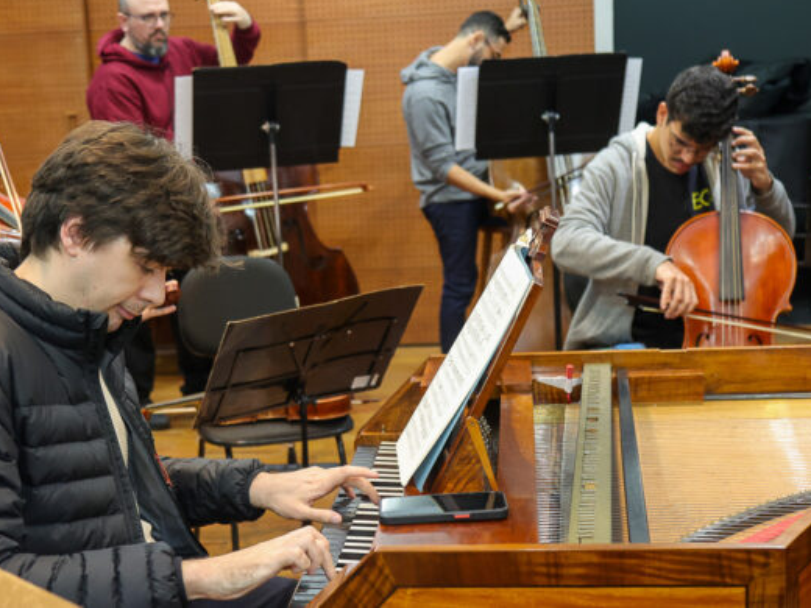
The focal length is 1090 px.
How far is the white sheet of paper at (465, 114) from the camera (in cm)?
428.1
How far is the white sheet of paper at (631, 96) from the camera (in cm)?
458.2
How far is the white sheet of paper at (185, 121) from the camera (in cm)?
400.4
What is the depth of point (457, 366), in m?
1.587
